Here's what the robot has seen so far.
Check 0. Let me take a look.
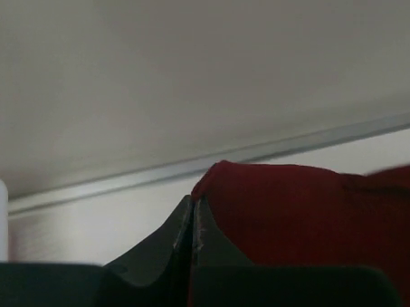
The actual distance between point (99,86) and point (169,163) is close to 22 cm.
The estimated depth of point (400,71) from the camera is 55 cm.
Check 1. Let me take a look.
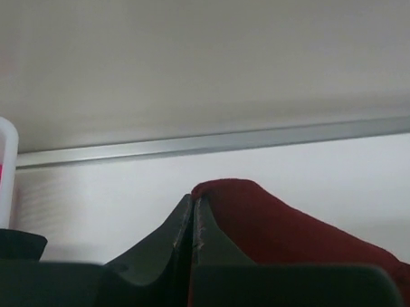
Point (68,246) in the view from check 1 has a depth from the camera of 44 cm.
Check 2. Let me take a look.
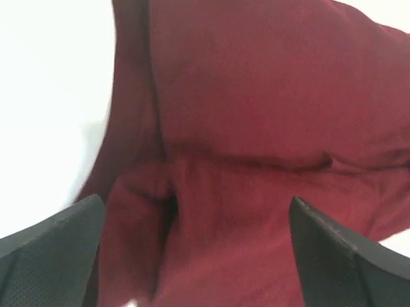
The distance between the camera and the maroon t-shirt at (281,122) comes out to 24 cm.
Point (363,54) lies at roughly 26 cm from the camera.
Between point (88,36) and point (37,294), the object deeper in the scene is point (88,36).
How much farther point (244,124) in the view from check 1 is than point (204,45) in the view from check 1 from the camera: 16 cm.
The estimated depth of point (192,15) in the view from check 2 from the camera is 19 cm.
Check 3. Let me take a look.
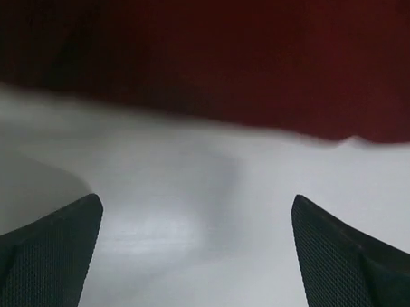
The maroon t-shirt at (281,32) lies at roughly 17 cm from the camera.
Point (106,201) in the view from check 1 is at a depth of 47 cm.
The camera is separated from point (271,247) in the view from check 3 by 23 cm.
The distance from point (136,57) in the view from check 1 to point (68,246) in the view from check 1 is 25 cm.
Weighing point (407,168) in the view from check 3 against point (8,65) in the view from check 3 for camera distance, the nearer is point (8,65) in the view from check 3.
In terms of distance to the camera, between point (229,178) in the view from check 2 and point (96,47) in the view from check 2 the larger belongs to point (229,178) in the view from check 2.
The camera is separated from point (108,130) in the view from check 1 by 50 cm.
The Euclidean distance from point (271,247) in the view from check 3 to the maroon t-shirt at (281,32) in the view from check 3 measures 13 cm.
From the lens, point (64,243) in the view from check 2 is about 11 cm away.
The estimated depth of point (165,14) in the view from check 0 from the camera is 34 cm.
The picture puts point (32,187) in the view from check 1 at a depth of 48 cm.
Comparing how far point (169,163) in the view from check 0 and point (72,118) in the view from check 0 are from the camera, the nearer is point (72,118) in the view from check 0.
